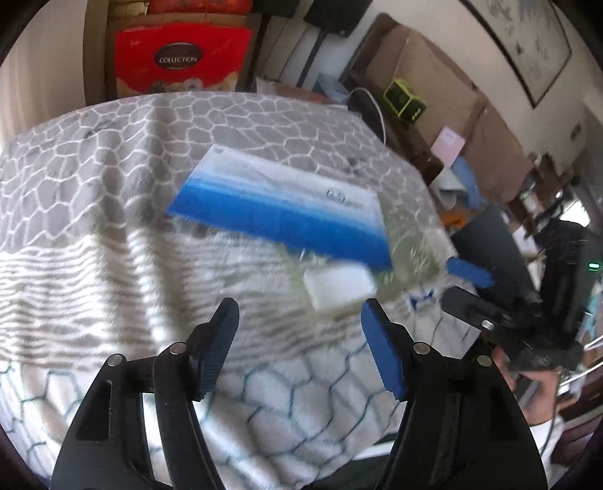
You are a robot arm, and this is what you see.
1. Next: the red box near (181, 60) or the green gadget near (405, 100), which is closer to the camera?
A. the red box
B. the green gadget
A
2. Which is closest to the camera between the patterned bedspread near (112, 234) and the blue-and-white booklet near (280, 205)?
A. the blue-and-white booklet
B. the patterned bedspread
B
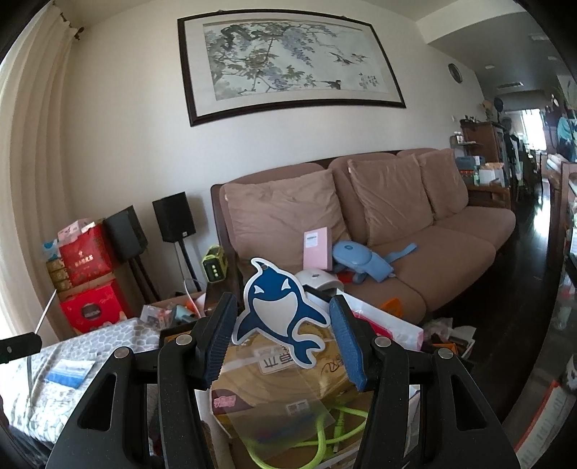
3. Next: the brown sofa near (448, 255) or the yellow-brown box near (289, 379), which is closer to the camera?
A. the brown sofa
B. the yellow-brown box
B
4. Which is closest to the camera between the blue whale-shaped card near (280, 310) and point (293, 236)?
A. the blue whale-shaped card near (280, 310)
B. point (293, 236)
A
